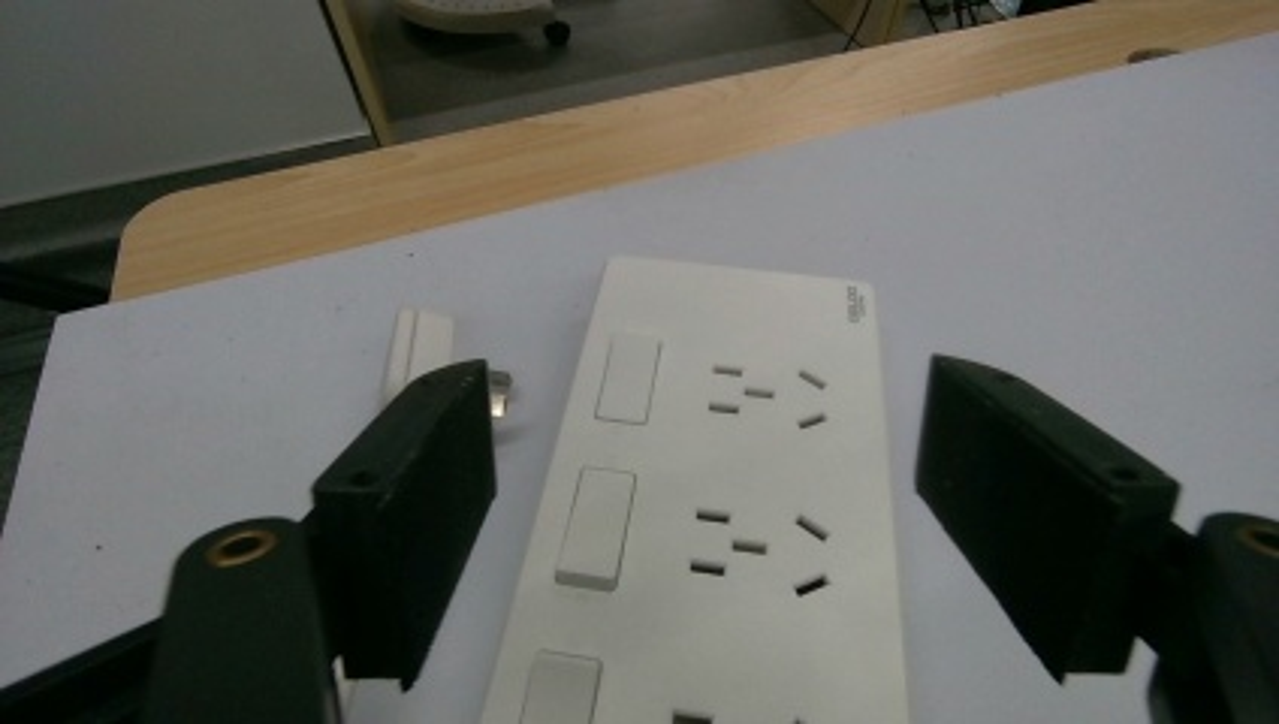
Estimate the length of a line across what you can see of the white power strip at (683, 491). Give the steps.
Physical size ≈ 8.3 cm
Opposite edges: (547, 491), (888, 491)
Size in the image = 888 − 547 = 341 px
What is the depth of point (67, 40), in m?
1.01
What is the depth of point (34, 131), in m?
1.09
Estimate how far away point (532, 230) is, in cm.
25.6
